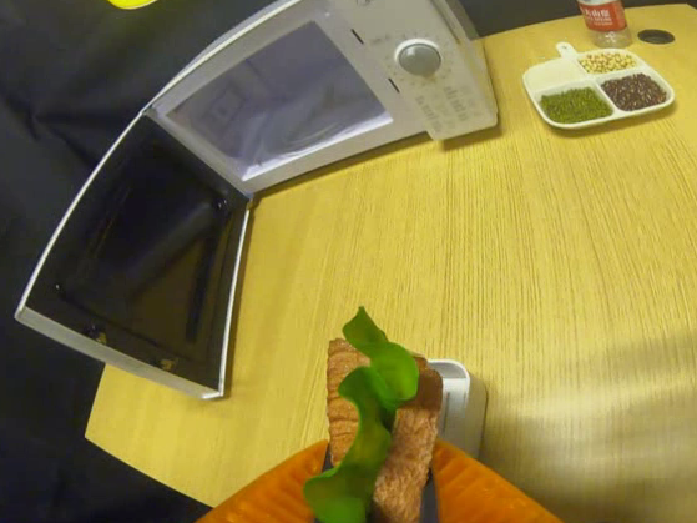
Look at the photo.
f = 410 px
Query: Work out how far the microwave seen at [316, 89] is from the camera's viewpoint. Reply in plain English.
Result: Looking through the camera, the microwave seen at [316, 89] is about 50.1 cm away.
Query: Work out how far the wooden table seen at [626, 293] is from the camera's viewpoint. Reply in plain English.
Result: Looking through the camera, the wooden table seen at [626, 293] is about 24.1 cm away.
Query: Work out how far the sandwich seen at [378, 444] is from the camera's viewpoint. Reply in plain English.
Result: Looking through the camera, the sandwich seen at [378, 444] is about 11.0 cm away.
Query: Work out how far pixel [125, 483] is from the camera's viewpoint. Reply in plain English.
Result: Looking through the camera, pixel [125, 483] is about 88.0 cm away.
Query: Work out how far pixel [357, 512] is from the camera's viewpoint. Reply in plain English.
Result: Looking through the camera, pixel [357, 512] is about 9.0 cm away.
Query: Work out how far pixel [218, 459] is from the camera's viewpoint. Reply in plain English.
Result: Looking through the camera, pixel [218, 459] is about 35.9 cm away.
